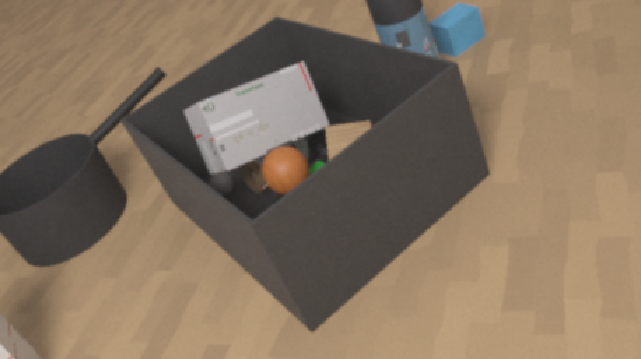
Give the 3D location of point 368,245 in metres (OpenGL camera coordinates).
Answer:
(0.054, -0.073, -0.753)

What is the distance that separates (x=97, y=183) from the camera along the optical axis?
1.02 metres

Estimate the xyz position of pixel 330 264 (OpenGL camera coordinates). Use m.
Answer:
(0.011, -0.092, -0.729)

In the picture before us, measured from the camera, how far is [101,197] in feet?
3.39

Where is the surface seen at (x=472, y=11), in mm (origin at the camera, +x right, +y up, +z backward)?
(249, 276, -1059)

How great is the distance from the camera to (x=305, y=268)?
2.327ft

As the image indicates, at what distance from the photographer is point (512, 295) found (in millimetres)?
691

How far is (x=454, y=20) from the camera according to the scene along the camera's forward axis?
1.06 metres

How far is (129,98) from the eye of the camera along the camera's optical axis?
109.9 cm

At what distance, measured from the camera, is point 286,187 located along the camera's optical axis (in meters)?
0.83

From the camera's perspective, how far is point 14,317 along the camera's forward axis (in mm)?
967

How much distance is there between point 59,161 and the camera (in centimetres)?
114.4
